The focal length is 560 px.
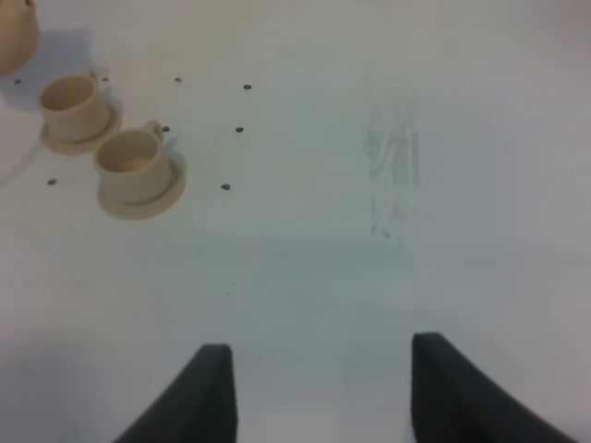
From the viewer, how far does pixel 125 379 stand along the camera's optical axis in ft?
0.350

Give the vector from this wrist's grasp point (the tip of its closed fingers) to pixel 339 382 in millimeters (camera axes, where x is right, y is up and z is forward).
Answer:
(25, -76, 253)

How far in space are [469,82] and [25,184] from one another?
0.431 metres

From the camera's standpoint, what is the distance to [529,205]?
0.462 m

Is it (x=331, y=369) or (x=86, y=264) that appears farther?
(x=86, y=264)

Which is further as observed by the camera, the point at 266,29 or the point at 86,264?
the point at 266,29

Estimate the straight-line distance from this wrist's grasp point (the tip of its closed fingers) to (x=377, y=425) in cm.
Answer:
25.7

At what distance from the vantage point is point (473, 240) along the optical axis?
1.450 ft

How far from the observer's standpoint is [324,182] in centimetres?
49.0

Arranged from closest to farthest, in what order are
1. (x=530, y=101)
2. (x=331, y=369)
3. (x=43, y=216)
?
(x=331, y=369) → (x=43, y=216) → (x=530, y=101)

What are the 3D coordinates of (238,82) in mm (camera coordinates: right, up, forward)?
(-61, 145, 584)

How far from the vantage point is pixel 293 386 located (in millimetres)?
373

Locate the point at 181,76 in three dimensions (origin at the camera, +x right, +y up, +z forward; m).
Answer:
(-0.122, 0.154, 0.595)

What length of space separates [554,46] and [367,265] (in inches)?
13.66

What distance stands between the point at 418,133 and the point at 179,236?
0.237 meters

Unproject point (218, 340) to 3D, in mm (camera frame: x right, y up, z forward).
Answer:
(-56, -83, 398)

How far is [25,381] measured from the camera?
38.5 centimetres

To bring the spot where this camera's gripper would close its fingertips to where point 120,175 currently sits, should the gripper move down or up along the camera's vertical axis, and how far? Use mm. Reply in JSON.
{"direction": "up", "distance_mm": 67}

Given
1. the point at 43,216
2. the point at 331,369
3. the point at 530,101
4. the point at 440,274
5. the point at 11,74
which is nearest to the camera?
the point at 331,369

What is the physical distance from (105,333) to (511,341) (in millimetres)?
349

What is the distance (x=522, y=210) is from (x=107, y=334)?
1.096 feet

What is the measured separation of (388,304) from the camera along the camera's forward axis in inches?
16.11

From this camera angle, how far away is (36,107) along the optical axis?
1.881 feet

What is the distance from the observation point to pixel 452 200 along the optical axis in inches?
18.44

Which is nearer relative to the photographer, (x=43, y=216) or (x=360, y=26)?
(x=43, y=216)

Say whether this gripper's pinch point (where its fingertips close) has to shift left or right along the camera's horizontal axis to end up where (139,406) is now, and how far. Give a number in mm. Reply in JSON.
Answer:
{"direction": "left", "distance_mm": 34}

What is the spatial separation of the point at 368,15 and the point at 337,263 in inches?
13.73
